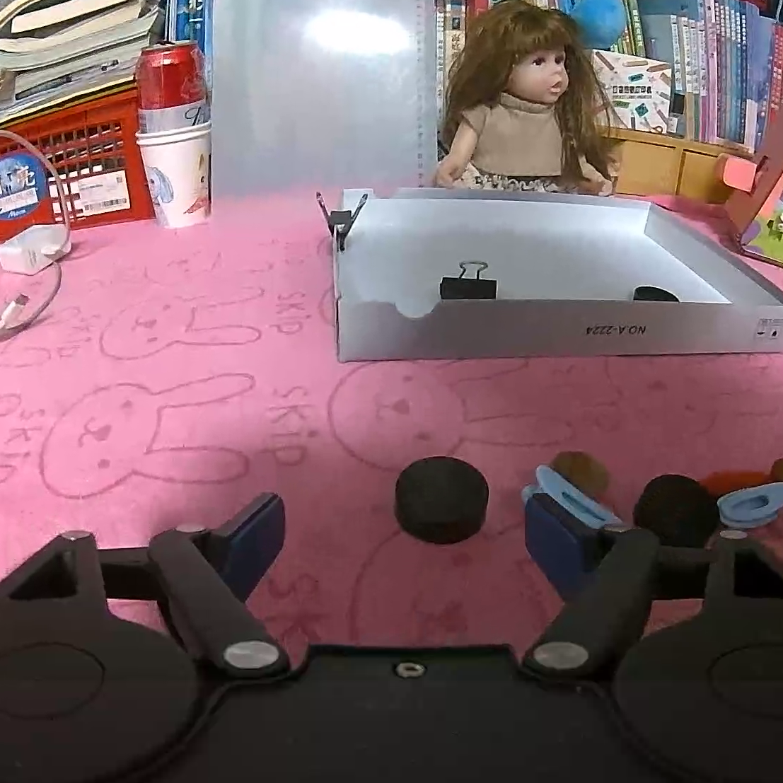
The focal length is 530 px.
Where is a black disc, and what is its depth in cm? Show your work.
Position in the image: (441, 491)
Opposite edges: (395, 500), (487, 500)
Size in pixels = 487 − 395 = 92 px
True size ≈ 3.2 cm
Distance = focal length × true size / size in pixels = 530 × 3.2 / 92 = 18.4 cm
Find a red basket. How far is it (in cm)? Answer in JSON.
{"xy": [91, 137], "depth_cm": 45.1}
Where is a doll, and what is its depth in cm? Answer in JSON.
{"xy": [527, 102], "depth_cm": 46.6}
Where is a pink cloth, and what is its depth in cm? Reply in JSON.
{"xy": [182, 383], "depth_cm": 25.1}
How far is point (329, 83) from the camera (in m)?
0.461
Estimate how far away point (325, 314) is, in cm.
31.6
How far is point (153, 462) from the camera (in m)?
0.205
